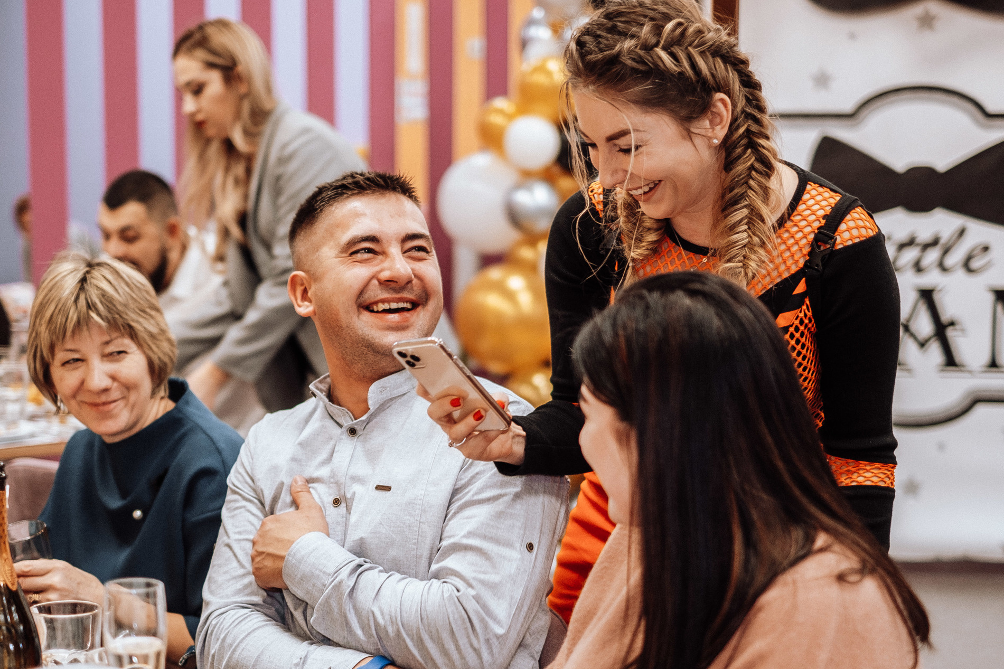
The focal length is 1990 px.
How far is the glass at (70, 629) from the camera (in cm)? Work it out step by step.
Edges: (31, 610), (101, 610)
True span ≈ 8.0 cm
Span in pixels = 101 - 31 = 70 px
Distance = focal length * true span / span in pixels = 1990 * 8.0 / 70 = 227.4 cm
